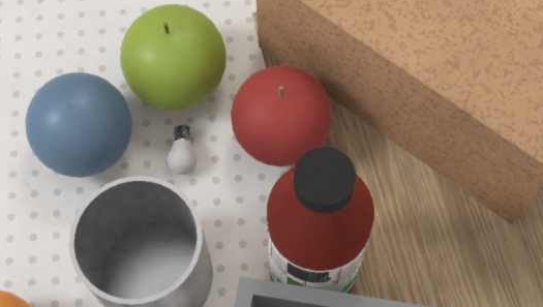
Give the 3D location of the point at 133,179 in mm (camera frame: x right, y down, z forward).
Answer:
(-82, 15, 507)

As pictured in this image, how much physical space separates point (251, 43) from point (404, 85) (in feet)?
0.498

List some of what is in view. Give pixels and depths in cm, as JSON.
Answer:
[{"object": "ball", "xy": [79, 124], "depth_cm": 53.9}, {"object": "bottle", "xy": [319, 222], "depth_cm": 42.7}, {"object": "mug", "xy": [141, 261], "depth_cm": 56.9}]

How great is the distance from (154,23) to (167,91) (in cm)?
4.6

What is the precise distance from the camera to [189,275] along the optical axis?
0.486m

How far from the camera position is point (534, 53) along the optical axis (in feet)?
1.692

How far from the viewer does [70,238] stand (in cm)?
49.3

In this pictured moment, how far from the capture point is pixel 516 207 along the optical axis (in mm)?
552

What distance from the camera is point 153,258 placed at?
0.569 m

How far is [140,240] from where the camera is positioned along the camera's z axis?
0.574 meters

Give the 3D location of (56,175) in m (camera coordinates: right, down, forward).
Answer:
(-0.152, 0.015, 0.598)

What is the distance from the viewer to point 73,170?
1.820ft

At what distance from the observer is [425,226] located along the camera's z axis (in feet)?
1.894
